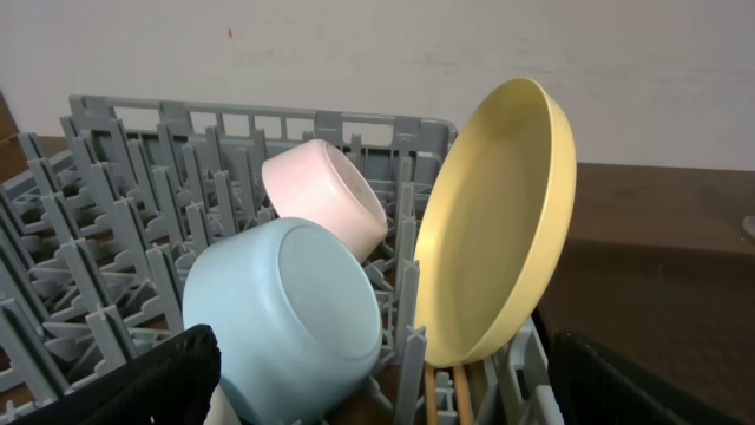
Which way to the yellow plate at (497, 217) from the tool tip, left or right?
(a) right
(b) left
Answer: (a) right
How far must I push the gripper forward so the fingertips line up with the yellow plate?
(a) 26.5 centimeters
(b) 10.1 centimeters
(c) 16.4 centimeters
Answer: (c) 16.4 centimeters
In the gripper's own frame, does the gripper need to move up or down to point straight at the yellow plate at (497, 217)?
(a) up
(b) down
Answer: (b) down
